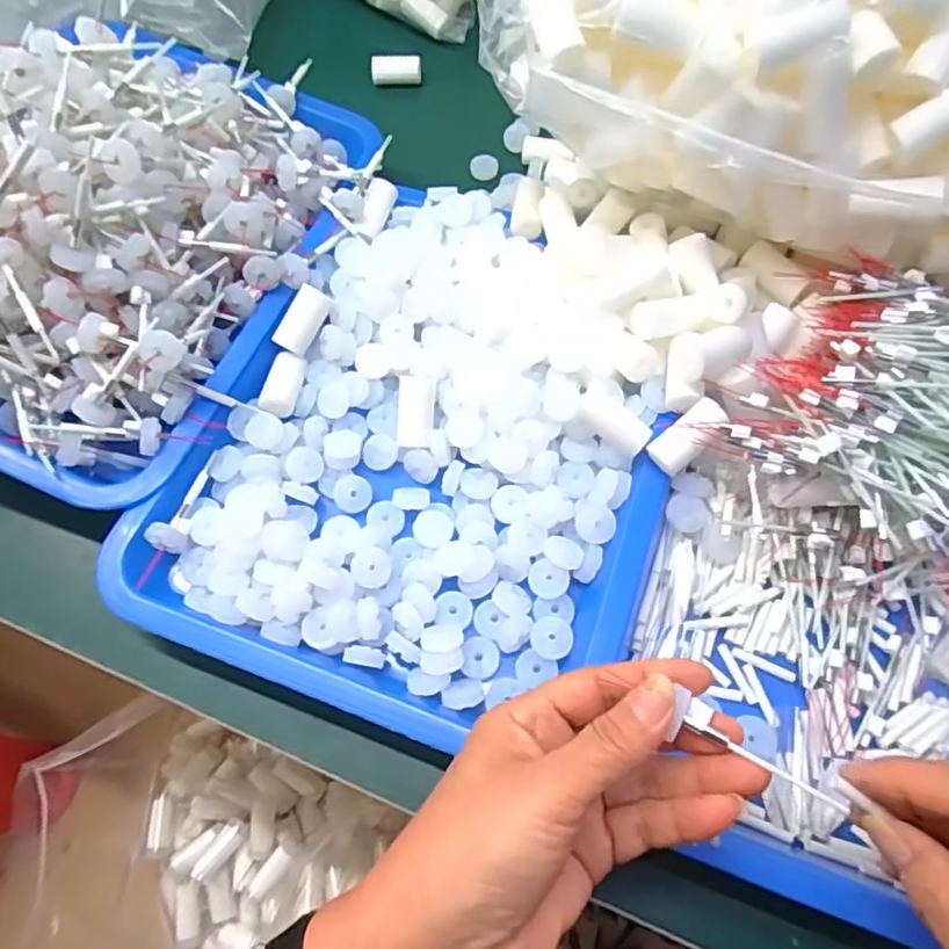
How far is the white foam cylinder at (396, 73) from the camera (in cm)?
55.9
